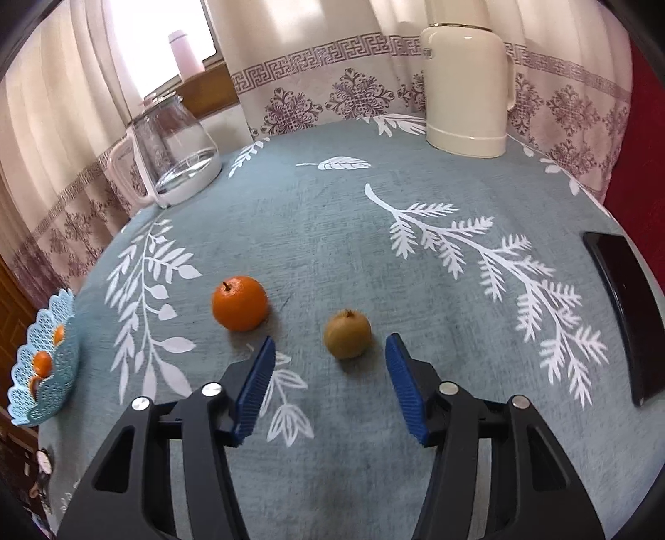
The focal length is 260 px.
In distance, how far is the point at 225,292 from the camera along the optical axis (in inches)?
6.41

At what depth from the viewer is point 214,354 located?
0.549 ft

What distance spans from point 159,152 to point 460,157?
48.5 centimetres

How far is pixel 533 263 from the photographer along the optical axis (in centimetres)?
15.3

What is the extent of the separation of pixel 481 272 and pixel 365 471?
0.487ft

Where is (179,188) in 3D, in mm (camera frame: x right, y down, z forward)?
(-263, -148, 373)

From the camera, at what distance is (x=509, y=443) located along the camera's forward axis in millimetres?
49

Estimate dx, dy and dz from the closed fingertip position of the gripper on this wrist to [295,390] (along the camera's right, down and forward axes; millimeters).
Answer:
(-22, 32, 10)

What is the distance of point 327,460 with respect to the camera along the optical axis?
10.8cm

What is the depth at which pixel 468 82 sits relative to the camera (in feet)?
0.689

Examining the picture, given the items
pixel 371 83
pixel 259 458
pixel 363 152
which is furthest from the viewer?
pixel 371 83

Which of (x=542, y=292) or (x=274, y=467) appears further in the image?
(x=542, y=292)

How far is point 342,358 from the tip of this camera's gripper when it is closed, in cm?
1.8

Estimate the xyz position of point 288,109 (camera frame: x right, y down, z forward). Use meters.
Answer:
(-0.091, -0.358, 0.471)

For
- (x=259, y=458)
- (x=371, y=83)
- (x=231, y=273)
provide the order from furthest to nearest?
(x=371, y=83) → (x=231, y=273) → (x=259, y=458)

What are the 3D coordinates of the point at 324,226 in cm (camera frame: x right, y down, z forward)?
(-0.5, -4.4, 23.2)

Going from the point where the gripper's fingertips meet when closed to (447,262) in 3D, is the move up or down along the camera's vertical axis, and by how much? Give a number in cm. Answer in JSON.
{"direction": "up", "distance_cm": 4.5}

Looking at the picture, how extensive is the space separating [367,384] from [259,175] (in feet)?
1.055

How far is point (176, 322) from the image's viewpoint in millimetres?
197

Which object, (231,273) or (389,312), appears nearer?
(389,312)

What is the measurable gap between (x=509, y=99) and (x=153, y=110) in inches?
22.40

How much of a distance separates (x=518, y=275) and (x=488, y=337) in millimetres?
60

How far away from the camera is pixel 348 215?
23.4 centimetres

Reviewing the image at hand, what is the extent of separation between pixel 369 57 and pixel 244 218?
41.7 centimetres

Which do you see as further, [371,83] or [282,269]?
[371,83]

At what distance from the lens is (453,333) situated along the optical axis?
139mm

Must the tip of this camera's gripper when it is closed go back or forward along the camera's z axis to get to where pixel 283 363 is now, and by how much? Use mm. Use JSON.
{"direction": "forward", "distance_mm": 24}
